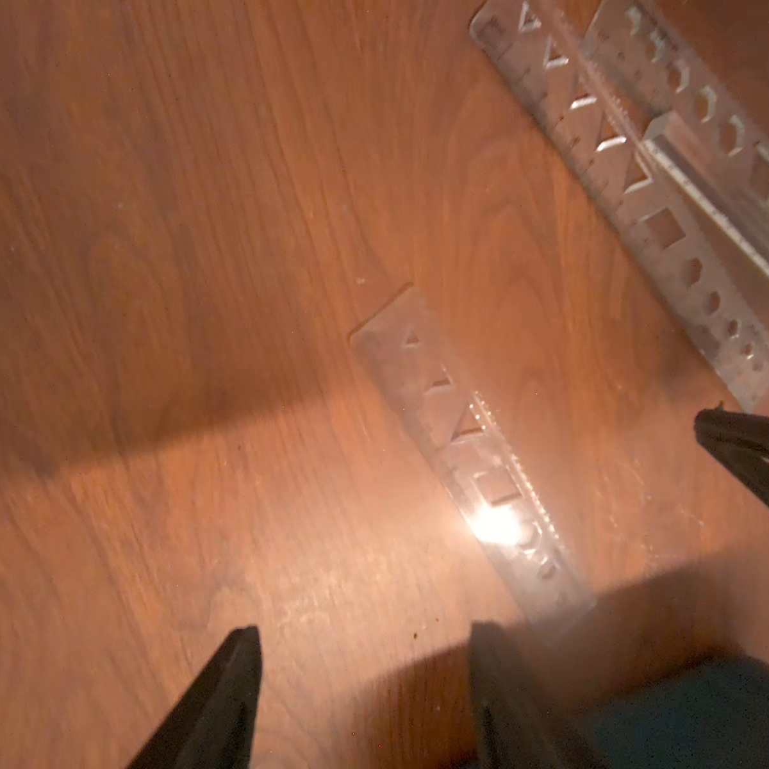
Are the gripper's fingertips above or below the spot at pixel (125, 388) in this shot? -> below
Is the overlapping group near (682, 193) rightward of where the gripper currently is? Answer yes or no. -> yes
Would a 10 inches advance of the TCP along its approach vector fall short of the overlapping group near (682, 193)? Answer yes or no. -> no
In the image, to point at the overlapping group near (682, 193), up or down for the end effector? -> up
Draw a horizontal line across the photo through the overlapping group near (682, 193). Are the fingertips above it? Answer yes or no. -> no
